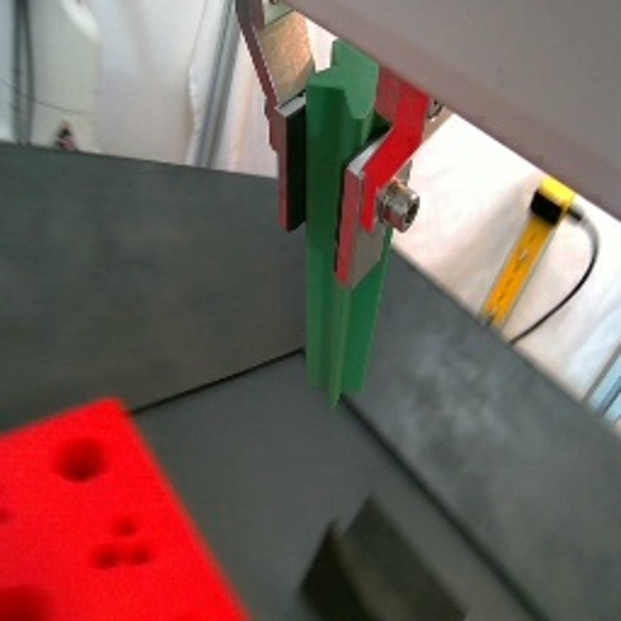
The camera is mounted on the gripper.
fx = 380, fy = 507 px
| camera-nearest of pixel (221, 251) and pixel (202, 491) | pixel (202, 491) |
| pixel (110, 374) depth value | 38.3 centimeters |
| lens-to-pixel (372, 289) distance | 15.2 centimeters |
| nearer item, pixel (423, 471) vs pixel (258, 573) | pixel (258, 573) |
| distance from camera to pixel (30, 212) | 34.4 centimeters |
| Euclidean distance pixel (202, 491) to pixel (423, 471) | 29.2 centimeters |
